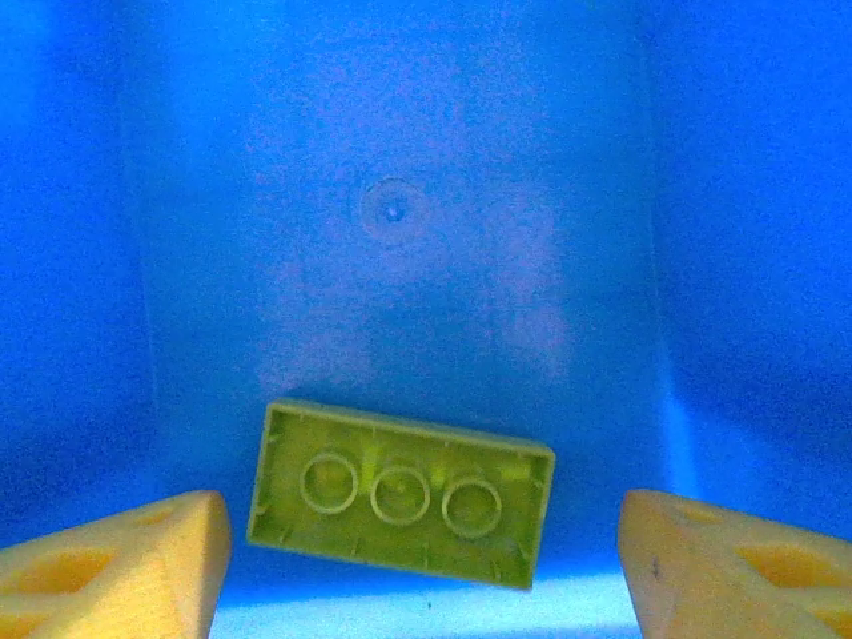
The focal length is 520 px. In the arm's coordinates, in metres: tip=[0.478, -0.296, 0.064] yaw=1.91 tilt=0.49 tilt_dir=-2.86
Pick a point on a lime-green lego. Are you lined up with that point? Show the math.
Lime-green lego: at (400, 493)
Where the gripper would land: (420, 491)
Gap right in the image ≈ -0.004 m
Gap up in the image ≈ -0.001 m
Image right, in the arm's axes = (cos(yaw), sin(yaw)) = (cos(1.91), sin(1.91)) = (-0.333, 0.943)
Image up, in the arm's axes = (-sin(yaw), cos(yaw)) = (-0.943, -0.333)
Move = gap right · image right + gap up · image up = -0.004 · (-0.333, 0.943) + (-0.001) · (-0.943, -0.333) = (0.002, -0.003) m
Target = tip + move = (0.478, -0.296) + (0.002, -0.003) = (0.480, -0.299) m
Length of the move = √(0.002² + (-0.003)²) = 0.004 m
Lined up (within 0.02 m)? 0.004 < 0.02, so yes
